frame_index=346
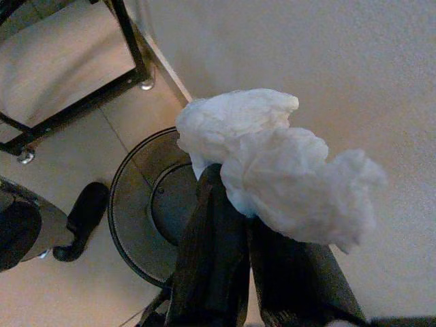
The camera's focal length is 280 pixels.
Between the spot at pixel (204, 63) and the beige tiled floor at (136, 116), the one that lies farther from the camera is the beige tiled floor at (136, 116).
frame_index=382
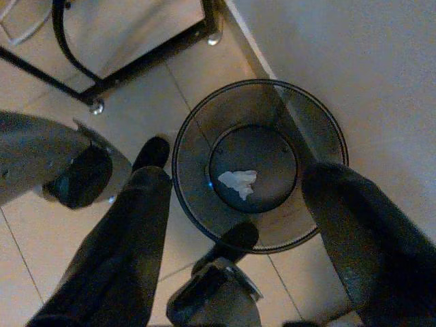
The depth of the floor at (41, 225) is 66.1 centimeters.
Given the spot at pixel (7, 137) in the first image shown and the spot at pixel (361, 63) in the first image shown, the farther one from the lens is the spot at pixel (7, 137) in the first image shown.
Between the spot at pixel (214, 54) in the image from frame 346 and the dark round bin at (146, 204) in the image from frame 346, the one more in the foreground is the spot at pixel (214, 54) in the image from frame 346.
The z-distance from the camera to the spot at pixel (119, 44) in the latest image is 62.8 centimeters.
